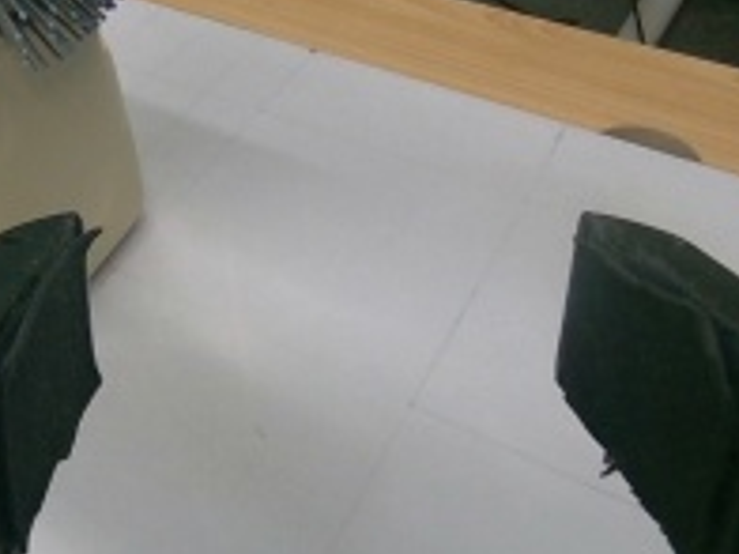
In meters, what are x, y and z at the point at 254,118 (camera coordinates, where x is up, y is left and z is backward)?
(0.069, 0.051, -0.353)

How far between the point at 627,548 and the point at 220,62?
0.873 feet

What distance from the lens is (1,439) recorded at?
70mm

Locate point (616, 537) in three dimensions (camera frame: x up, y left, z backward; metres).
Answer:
(-0.072, -0.067, -0.240)

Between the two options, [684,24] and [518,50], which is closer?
[518,50]

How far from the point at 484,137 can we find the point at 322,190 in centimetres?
7.2

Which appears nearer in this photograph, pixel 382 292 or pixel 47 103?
pixel 47 103

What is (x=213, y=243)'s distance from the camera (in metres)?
0.31

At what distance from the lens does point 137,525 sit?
23.5 centimetres

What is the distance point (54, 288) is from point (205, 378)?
187 mm

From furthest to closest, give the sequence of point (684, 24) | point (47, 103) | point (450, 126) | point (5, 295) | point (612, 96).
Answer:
point (684, 24) > point (612, 96) > point (450, 126) > point (47, 103) > point (5, 295)

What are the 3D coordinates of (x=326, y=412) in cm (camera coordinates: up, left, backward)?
(-4.3, 1.4, -26.1)

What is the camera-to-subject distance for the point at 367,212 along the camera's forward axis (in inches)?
12.49

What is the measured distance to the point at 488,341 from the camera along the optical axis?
0.920 ft

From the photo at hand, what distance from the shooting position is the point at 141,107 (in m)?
0.36

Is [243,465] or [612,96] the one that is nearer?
[243,465]

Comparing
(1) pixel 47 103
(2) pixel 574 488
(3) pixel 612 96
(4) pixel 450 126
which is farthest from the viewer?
(3) pixel 612 96

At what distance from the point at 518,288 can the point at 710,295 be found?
212 millimetres

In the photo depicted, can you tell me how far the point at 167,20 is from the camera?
15.78 inches

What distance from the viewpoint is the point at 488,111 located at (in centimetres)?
35.7

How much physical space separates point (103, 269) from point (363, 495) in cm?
12.9

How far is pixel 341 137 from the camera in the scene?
345 millimetres

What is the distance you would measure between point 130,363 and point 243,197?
85 millimetres
